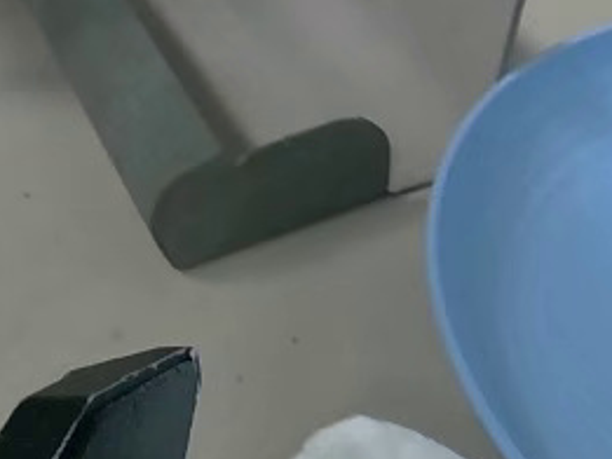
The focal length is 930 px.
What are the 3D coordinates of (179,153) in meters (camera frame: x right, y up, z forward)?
(-0.026, 0.016, 0.200)

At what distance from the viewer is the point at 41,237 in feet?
0.742

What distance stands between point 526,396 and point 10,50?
0.190 meters

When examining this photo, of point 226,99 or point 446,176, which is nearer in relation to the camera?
point 446,176

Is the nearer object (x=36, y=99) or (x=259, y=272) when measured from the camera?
(x=259, y=272)

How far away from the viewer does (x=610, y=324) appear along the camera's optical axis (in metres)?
0.193

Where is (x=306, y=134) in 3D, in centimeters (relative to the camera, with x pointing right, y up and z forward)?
(0.0, 2.0, 19.6)

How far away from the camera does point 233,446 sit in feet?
0.601

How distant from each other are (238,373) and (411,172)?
0.222ft

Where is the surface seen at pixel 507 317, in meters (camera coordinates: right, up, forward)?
(0.041, -0.018, 0.183)

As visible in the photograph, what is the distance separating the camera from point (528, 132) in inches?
8.08

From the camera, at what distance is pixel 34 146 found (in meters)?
0.250

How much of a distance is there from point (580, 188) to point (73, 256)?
0.120m

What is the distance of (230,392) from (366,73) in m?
0.111

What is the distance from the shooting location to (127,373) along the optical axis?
0.089 metres

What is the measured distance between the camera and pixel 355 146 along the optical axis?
0.202 meters

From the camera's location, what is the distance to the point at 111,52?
0.755 ft

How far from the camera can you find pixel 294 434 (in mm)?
184

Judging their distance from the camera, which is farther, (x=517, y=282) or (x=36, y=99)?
(x=36, y=99)

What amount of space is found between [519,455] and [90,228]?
12.3 centimetres
